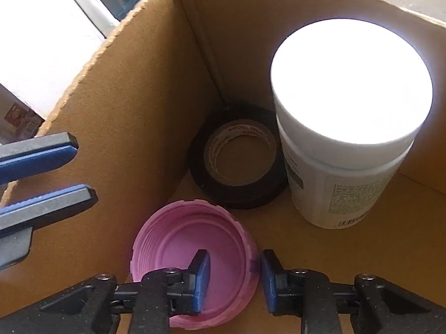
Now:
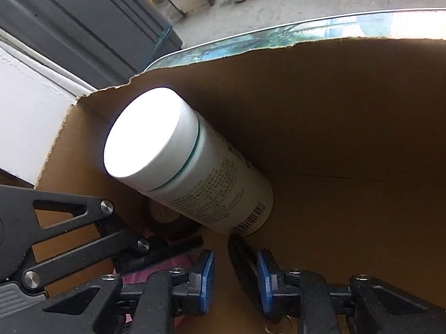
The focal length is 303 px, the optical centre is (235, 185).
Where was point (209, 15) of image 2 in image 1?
out of view
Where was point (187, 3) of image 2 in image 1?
out of view
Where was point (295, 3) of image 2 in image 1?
out of view
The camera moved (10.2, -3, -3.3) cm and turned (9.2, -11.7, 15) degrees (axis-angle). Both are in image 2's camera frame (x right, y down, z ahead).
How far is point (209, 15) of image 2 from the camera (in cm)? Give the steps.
Same point in image 1: out of view, so can't triangulate
Depth by eye ≈ 122.1 cm
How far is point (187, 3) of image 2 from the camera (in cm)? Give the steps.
Same point in image 1: out of view, so can't triangulate
Depth by eye ≈ 127.9 cm
